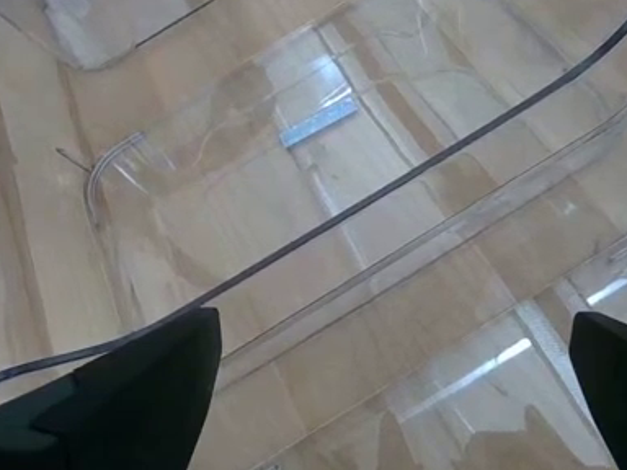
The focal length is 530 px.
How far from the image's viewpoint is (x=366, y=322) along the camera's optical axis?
0.209m

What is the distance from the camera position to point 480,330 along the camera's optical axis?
19.4 centimetres

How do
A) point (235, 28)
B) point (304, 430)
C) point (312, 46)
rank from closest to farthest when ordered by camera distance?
point (304, 430) → point (312, 46) → point (235, 28)

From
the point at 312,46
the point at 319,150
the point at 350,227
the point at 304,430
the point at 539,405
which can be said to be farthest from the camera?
the point at 312,46

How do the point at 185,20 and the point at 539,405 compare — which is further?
the point at 185,20

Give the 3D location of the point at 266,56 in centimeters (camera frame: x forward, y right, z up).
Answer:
(28.2, -2.4, 9.5)

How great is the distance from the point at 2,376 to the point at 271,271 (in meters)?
0.136

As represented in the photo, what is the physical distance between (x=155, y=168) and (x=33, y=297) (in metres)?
0.086

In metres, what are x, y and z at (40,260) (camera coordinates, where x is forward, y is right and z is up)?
(0.273, -0.137, -0.013)

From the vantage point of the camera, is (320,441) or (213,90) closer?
(320,441)

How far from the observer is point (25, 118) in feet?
1.049

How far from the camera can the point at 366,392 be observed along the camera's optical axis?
19.9 centimetres

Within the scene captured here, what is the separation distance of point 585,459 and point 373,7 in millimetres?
228

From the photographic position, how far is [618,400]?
0.087m

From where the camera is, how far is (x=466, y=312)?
19.9 cm

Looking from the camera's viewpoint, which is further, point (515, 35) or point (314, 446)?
point (515, 35)

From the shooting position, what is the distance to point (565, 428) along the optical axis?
0.173 m

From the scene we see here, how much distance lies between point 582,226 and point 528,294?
35 mm

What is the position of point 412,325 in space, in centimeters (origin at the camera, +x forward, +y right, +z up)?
(20.3, 3.8, -3.5)

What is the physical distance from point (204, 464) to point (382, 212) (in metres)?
0.123

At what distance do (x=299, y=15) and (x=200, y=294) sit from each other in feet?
0.523

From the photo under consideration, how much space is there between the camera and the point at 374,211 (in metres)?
0.227

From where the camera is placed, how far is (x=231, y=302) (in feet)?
0.757
